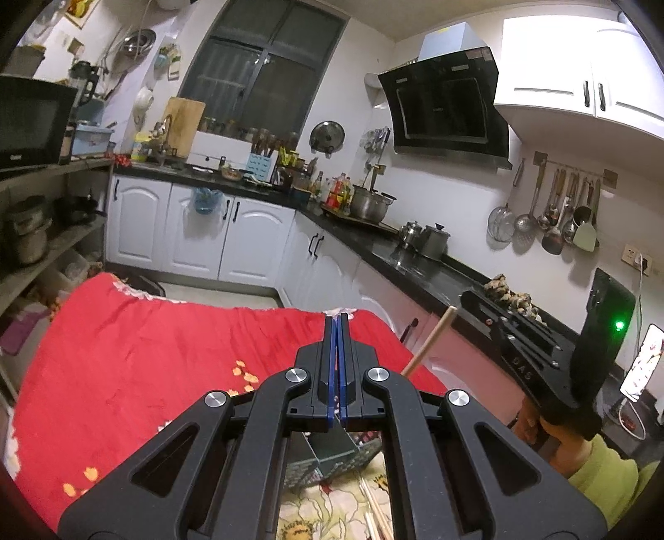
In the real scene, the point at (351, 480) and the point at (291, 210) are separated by 154.7 cm, point to point.
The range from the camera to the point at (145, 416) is 22.5 cm.
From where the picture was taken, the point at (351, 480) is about 25.4 cm away.
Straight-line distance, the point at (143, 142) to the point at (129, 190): 54.2 cm.
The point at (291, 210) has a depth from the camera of 163.2 cm.
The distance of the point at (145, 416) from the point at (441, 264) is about 122.7 cm.
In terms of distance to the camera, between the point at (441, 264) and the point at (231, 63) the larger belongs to the point at (231, 63).
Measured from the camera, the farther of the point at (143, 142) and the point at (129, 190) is the point at (143, 142).
